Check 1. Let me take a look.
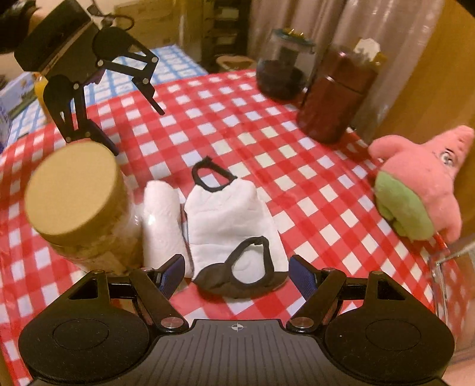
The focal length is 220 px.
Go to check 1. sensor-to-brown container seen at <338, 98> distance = 33.4 cm.
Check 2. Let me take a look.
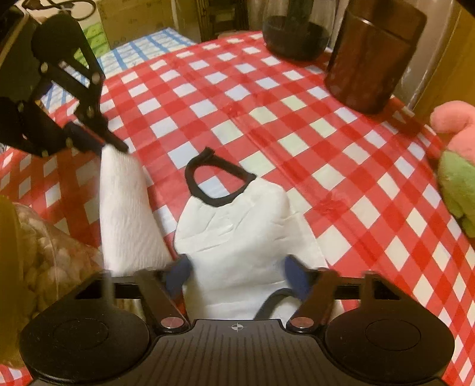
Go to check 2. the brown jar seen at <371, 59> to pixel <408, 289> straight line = 27.1 cm.
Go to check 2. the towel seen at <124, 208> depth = 14.2 cm.
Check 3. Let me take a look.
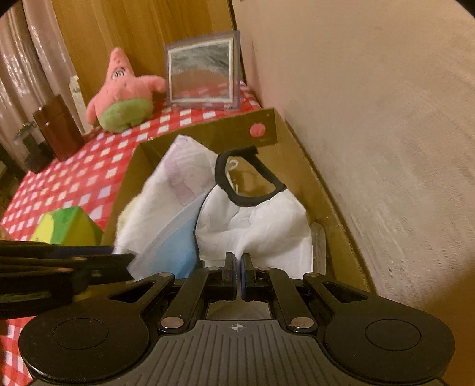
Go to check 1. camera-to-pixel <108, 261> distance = 17.1 cm.
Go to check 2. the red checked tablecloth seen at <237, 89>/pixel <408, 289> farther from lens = The red checked tablecloth seen at <237, 89>.
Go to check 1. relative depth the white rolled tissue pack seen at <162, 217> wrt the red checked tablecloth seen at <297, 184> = -11.1 cm.
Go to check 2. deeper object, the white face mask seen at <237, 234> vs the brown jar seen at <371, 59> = The brown jar.
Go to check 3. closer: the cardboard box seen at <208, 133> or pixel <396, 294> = Pixel <396, 294>.
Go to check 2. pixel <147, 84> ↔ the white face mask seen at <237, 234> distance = 26.5 cm.
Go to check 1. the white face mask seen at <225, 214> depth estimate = 26.1 cm.
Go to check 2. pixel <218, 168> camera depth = 20.6 cm.
